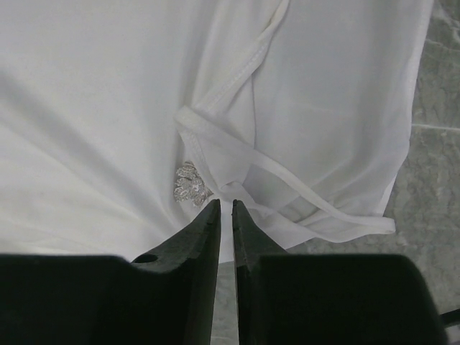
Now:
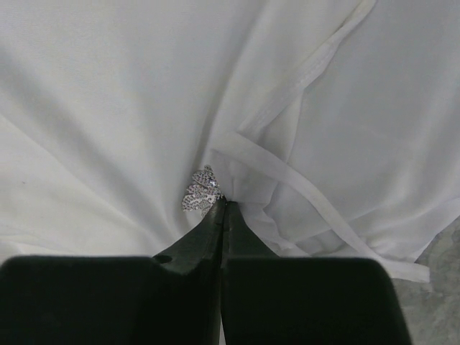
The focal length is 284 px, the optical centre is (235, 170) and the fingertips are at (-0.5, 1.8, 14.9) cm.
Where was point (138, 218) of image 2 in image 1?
[139, 212]
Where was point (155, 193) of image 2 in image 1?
[151, 188]
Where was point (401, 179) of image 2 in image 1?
[345, 143]
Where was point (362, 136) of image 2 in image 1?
[308, 112]
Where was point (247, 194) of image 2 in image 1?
[226, 176]
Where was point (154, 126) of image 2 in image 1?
[141, 129]
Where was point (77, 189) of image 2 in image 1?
[86, 192]
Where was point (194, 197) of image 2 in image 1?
[182, 188]
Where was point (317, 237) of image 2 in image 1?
[292, 205]
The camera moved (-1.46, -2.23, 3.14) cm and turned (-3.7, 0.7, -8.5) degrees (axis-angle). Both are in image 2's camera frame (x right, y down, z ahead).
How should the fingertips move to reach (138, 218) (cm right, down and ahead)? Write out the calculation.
Same point in image 1: (139, 212)
Lens distortion: small
Without the rotation = (139, 212) rotated by (3.7, -0.7, 8.5) degrees = (132, 179)
Shift in y = 179 - 218 = -39 px
Pixels from centre = 179 - 170 = 9 px
Depth = (focal length × move down - pixels from centre × move ahead) / shift = (284 × (-2.23) - 9 × 3.14) / (-39) = (-633.32 - 28.26) / (-39) = -661.58 / (-39) = 17.0 cm
Right of the camera = (x - centre x) × depth / focal length = (138 - 235) × 17.0 / 284 = -5.8 cm
Down from the camera = (y - centre y) × depth / focal length = (218 - 170) × 17.0 / 284 = 2.9 cm
Offset = (right, down, depth) - fingertips = (-5.8, 2.9, 17.0) - (-0.5, 1.8, 14.9) = (-5.3, 1.1, 2.1) cm
Between the fingers? no
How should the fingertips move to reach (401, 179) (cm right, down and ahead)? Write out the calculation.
Same point in image 1: (345, 143)
Lens distortion: small
Without the rotation = (345, 143) rotated by (3.7, -0.7, 8.5) degrees = (346, 141)
Shift in x = 346 - 401 = -55 px
Pixels from centre = 346 - 235 = 111 px
Depth = (focal length × move right - pixels from centre × move ahead) / shift = (284 × (-1.46) - 111 × 3.14) / (-55) = (-414.64 - 348.54) / (-55) = -763.18 / (-55) = 13.9 cm
Right of the camera = (x - centre x) × depth / focal length = (401 - 235) × 13.9 / 284 = 8.1 cm
Down from the camera = (y - centre y) × depth / focal length = (179 - 170) × 13.9 / 284 = 0.4 cm
Offset = (right, down, depth) - fingertips = (8.1, 0.4, 13.9) - (-0.5, 1.8, 14.9) = (8.6, -1.4, -1.0) cm
Between the fingers? no
